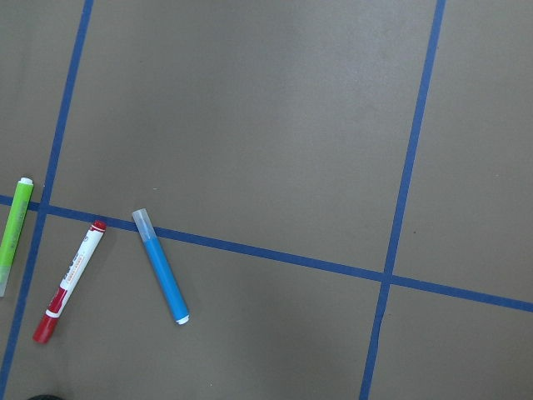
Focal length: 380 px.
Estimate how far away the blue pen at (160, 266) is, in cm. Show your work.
True size ≈ 13.3 cm
Opposite edges: (137, 210), (184, 322)
Apparent size = √((184 − 137)² + (322 − 210)²) = 121 px
Depth = focal length × true size ÷ apparent size = 380 × 13.3 ÷ 121 = 41.8 cm
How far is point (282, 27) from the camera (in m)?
0.447
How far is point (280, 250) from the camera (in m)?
0.433
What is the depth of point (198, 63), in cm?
44.4
